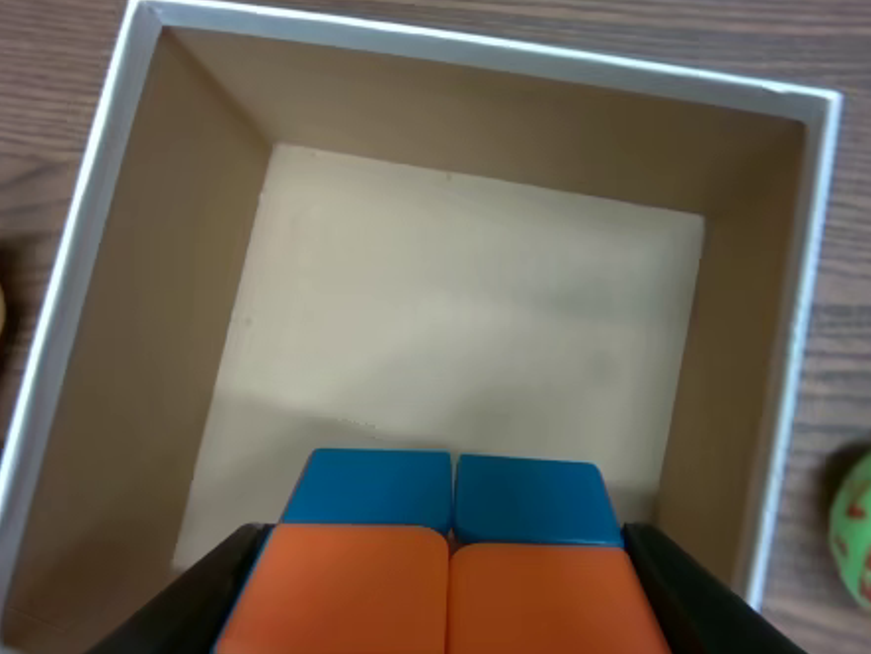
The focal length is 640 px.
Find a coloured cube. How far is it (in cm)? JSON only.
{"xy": [528, 498], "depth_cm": 9.0}
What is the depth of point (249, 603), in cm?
7.1
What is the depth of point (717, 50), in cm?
25.7
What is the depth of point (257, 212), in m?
0.266
